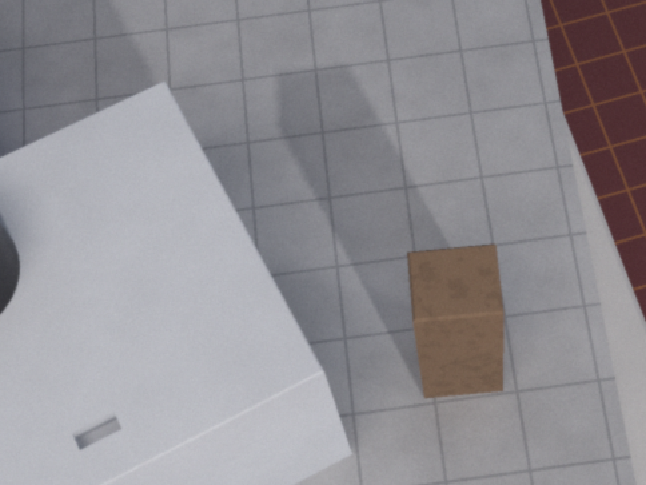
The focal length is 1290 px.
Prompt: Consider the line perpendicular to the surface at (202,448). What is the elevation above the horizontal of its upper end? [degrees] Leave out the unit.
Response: 0

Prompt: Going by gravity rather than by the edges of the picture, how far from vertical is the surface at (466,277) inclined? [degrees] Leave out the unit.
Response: 90

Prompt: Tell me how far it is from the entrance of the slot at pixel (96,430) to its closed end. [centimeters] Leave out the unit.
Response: 0.5

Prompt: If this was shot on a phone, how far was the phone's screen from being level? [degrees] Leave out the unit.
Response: 28

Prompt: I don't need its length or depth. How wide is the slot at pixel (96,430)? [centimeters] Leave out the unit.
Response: 0.6

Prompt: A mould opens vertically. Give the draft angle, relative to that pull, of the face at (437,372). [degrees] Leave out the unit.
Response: 0

